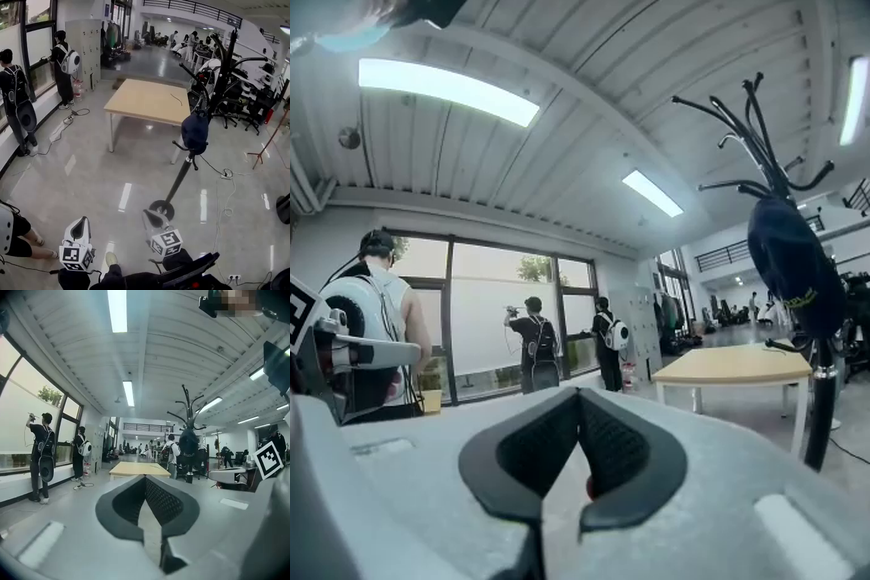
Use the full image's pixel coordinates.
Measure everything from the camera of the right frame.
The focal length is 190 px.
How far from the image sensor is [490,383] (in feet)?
7.136

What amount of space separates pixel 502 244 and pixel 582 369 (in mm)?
2444

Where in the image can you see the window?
(494,305)

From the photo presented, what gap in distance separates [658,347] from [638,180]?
2990mm

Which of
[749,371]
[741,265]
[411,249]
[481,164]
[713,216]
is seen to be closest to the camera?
[749,371]

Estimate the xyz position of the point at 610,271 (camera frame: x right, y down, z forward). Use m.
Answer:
(0.605, -0.384, 3.679)

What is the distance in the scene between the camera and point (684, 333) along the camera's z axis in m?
4.537

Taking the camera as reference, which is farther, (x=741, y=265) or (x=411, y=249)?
(x=741, y=265)

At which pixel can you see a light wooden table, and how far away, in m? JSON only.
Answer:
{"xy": [733, 367], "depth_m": 0.965}

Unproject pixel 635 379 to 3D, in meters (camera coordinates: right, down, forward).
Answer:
(0.891, 1.454, 2.767)

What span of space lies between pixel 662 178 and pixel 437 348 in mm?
3455

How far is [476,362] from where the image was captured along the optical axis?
211.5 cm

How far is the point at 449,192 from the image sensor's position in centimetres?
179.8

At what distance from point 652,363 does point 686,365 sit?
82.61 inches

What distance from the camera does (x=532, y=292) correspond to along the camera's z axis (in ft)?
9.339

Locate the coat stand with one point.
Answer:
(816,404)

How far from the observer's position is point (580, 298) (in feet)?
11.208

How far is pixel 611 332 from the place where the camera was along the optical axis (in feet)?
8.976

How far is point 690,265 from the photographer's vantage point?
15.868 feet
